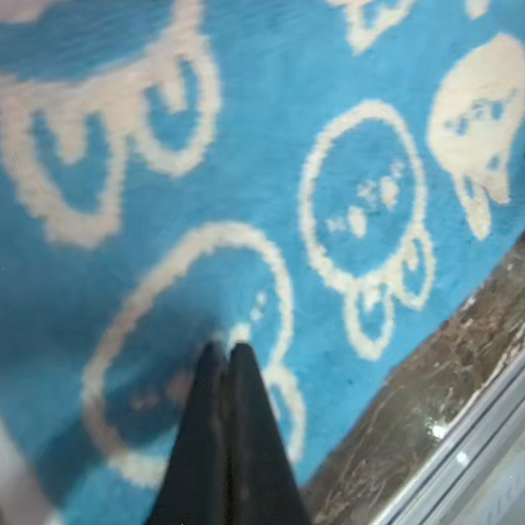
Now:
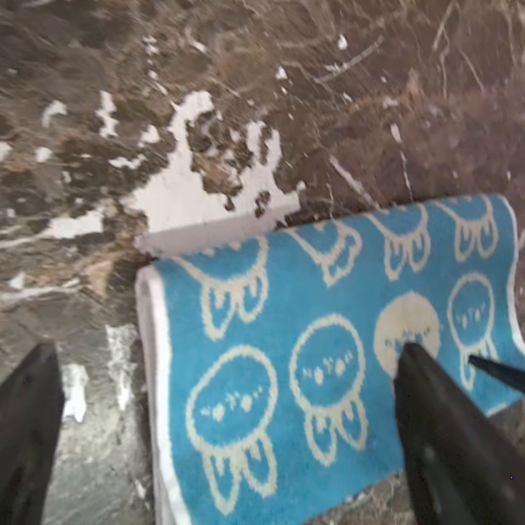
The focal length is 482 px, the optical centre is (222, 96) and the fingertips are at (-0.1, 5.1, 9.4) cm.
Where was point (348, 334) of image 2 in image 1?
[390, 129]
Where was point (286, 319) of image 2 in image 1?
[273, 138]
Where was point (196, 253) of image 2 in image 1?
out of view
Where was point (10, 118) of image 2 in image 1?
out of view
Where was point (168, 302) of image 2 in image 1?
out of view
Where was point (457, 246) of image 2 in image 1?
out of view
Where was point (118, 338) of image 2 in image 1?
out of view
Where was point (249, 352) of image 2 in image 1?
[217, 236]
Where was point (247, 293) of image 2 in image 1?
[158, 105]
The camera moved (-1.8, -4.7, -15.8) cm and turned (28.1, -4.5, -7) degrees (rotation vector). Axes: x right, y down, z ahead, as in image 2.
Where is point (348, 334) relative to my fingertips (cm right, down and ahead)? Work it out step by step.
In image 1: (390, 129)
Lens distortion: small, but non-square pixels can throw off triangulation
Estimated depth: about 26.9 cm
Right of the camera: about 7.0 cm
Down from the camera: about 12.5 cm
Offset = (right, down, depth) - fingertips = (7.0, 12.5, 26.9) - (-0.1, 5.1, 9.4) = (7.1, 7.4, 17.5) cm
Would closing now pinch that exact spot? no
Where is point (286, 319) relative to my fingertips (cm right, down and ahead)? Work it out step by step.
In image 1: (273, 138)
Lens distortion: small, but non-square pixels can throw off triangulation
Estimated depth: about 24.9 cm
Right of the camera: about 3.3 cm
Down from the camera: about 10.8 cm
Offset = (right, down, depth) - fingertips = (3.3, 10.8, 24.9) - (-0.1, 5.1, 9.4) = (3.4, 5.7, 15.5) cm
Would closing now pinch that exact spot? no
